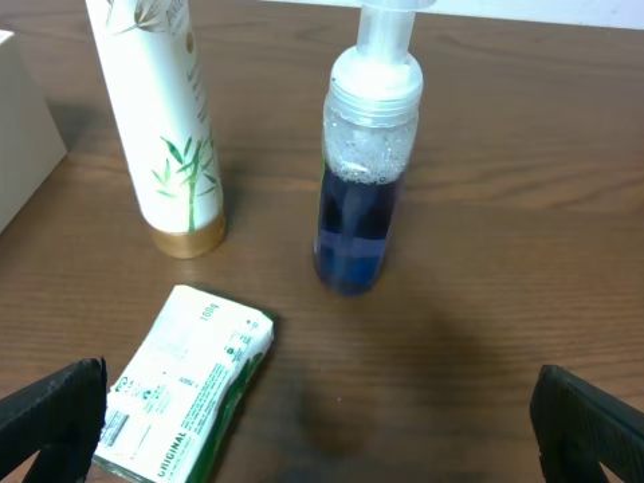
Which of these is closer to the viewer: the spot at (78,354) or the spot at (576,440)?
spot at (576,440)
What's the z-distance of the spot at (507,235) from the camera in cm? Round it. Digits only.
30
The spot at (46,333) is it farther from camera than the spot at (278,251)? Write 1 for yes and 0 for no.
0
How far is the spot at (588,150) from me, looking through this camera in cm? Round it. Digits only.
38
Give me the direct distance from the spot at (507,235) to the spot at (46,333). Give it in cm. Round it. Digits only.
29
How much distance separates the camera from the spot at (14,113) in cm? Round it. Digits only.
27
